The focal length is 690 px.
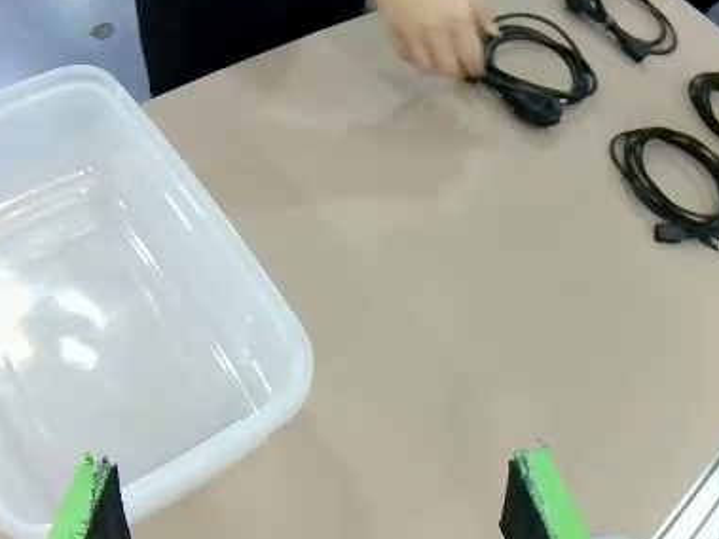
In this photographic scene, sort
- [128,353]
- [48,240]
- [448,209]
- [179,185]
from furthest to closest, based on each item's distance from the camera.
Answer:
[448,209], [48,240], [128,353], [179,185]

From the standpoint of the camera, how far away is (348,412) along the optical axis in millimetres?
501

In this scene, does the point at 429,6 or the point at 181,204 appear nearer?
the point at 181,204

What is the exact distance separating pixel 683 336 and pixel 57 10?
7.138 ft

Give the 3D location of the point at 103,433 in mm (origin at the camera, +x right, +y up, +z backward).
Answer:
(-180, -116, -455)

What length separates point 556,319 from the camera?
58.2 cm

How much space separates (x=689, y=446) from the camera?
533mm

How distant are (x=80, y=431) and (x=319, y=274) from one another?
0.229 m

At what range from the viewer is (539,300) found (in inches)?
23.24

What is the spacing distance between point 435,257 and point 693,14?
0.716 meters

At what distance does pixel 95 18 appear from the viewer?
2.057m

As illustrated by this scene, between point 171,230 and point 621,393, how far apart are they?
390 millimetres

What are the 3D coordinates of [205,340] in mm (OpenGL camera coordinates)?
(-116, -53, -509)

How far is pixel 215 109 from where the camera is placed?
653 mm

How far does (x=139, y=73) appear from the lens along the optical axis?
194.0cm

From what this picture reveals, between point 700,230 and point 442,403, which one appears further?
point 700,230

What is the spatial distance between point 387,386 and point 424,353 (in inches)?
1.67

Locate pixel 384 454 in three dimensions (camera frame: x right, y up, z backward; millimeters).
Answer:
(19, -134, -488)

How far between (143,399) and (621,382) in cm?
39.0

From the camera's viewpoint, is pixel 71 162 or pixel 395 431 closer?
pixel 395 431

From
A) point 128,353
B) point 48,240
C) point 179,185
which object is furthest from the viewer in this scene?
point 48,240

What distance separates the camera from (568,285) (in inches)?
23.82

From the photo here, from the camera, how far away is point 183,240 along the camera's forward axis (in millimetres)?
487
